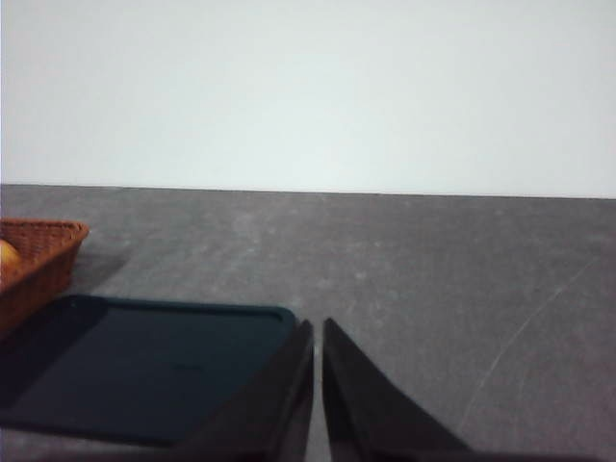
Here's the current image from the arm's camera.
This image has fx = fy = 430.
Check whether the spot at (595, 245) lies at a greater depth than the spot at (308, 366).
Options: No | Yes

Yes

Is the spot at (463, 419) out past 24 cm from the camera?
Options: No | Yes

Yes

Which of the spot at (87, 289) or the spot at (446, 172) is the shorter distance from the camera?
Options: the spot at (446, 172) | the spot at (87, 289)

the spot at (87, 289)

